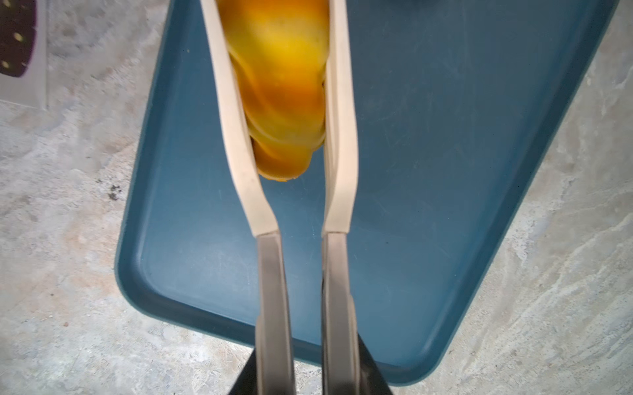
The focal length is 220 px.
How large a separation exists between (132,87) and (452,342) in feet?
1.063

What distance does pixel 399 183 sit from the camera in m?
0.169

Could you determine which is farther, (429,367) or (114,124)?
(429,367)

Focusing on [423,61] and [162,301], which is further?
[162,301]

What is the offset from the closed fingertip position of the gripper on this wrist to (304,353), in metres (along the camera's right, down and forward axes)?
(0.001, 0.059, 0.092)

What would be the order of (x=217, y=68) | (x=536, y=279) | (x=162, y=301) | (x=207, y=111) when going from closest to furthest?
(x=217, y=68) → (x=207, y=111) → (x=162, y=301) → (x=536, y=279)

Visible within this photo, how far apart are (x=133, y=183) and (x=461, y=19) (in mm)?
245

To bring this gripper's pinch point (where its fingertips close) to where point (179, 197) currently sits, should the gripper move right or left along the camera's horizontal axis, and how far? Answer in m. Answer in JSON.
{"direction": "left", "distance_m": 0.091}

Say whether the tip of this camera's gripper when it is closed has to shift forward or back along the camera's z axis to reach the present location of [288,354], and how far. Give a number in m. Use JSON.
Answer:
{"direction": "back", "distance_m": 0.035}

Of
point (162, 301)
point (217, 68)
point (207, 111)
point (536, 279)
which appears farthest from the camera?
point (536, 279)

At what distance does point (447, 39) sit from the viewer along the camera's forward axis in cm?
15.3

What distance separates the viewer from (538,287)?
20.1 cm

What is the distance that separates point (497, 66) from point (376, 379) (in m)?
0.206

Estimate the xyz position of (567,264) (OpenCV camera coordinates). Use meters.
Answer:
(0.235, 0.043, 0.198)

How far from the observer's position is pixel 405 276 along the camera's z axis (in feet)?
0.605

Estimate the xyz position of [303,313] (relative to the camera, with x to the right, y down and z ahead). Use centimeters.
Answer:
(-0.1, 7.8, 18.5)

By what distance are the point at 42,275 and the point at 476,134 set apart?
34.4cm

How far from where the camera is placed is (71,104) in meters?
0.150

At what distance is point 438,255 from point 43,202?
0.994 feet

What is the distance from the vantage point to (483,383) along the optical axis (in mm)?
216

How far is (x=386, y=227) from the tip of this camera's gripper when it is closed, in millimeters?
111

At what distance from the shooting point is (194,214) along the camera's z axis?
165 mm

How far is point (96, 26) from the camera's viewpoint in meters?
0.143

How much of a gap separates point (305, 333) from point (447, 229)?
14.2 centimetres

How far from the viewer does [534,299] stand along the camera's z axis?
20.3 cm

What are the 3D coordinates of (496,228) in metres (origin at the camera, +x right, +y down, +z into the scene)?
(0.153, 0.011, 0.177)

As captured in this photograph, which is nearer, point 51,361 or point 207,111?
point 207,111
